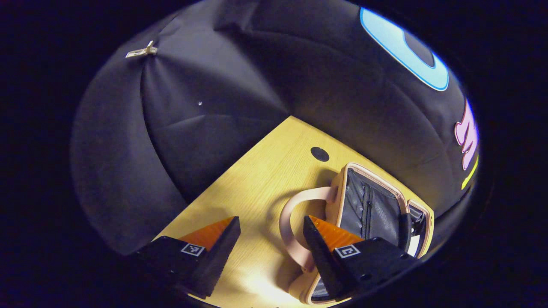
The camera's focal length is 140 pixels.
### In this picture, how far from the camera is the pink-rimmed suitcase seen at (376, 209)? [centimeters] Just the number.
20

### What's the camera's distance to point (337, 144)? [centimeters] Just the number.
43

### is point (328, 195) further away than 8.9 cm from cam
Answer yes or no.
Yes.

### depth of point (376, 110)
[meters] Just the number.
0.27

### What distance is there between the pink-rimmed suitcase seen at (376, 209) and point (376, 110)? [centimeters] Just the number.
27

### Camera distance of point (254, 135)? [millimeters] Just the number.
484

